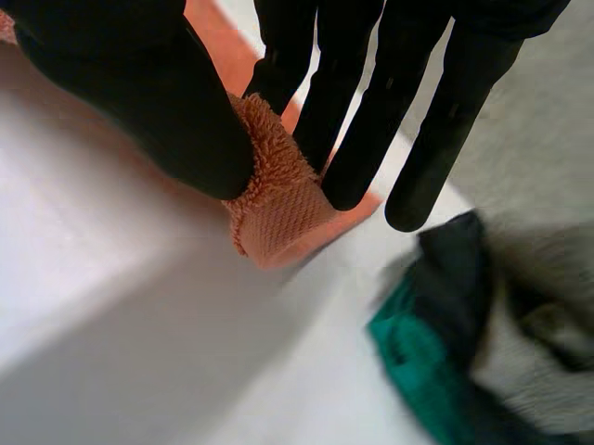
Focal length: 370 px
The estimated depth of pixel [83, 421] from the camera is 5.6 inches.
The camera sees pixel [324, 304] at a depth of 10.2 inches.
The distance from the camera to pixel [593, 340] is 6.6 inches.
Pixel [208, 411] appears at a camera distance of 6.8 inches.
